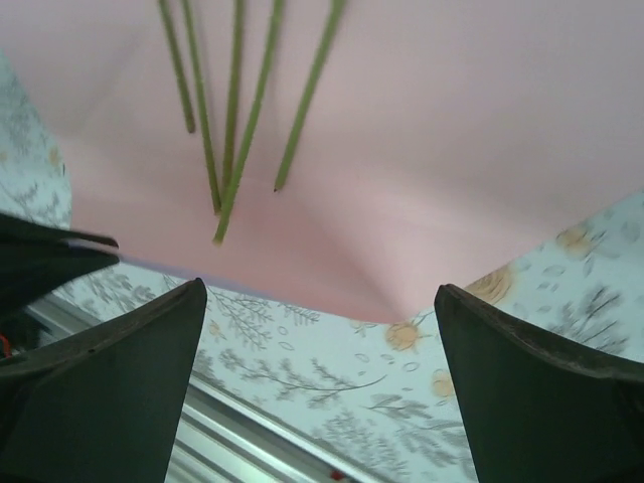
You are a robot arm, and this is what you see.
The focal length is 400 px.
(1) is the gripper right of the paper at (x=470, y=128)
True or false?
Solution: False
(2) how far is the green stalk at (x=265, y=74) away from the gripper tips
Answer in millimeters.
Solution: 162mm
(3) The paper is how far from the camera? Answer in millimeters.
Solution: 205mm
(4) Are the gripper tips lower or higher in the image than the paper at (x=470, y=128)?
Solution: Lower
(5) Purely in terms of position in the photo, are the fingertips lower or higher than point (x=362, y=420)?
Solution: Higher
